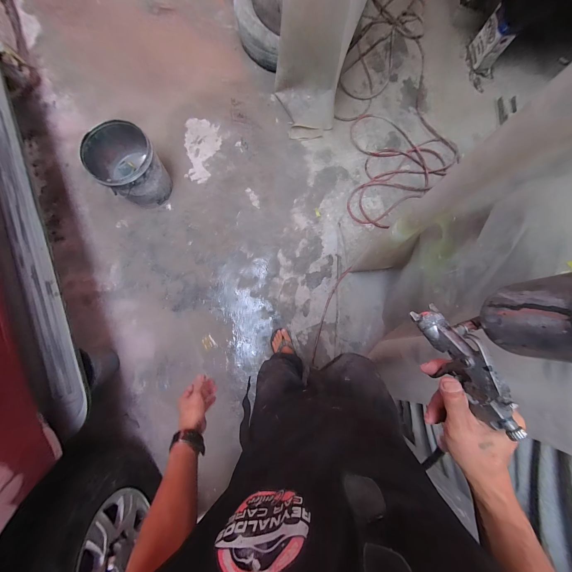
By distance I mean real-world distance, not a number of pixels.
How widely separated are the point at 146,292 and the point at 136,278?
91 millimetres

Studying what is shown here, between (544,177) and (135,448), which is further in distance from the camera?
(135,448)

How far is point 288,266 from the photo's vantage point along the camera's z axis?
1.368 meters

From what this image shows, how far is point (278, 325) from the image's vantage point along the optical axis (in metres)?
1.332

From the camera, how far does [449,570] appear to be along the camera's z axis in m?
0.197

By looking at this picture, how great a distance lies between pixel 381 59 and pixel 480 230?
137.8 cm

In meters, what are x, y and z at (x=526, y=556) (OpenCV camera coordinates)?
(0.245, 0.275, 0.252)

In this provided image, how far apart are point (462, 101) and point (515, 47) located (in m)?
0.300

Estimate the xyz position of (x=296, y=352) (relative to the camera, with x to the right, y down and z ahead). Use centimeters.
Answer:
(5.4, 35.5, 131.6)

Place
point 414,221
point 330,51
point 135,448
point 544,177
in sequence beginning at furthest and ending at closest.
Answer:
1. point 135,448
2. point 330,51
3. point 414,221
4. point 544,177

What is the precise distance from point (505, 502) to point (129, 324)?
1452mm

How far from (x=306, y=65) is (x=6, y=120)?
1.351 meters

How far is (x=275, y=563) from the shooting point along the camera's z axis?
0.595 ft

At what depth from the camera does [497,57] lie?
136.1 centimetres

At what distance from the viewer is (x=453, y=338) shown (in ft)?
0.897

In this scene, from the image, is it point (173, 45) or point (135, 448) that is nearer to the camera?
point (135, 448)

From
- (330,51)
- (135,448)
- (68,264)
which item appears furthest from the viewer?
(68,264)

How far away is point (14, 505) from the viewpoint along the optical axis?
23.26 inches

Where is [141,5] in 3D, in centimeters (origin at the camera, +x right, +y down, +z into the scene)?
(-83.1, -160.9, 142.2)

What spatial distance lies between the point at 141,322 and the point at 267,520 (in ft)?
4.276

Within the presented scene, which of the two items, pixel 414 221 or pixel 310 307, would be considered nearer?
pixel 414 221

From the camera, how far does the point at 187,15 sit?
4.679 ft

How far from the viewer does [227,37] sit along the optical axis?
1.426 meters
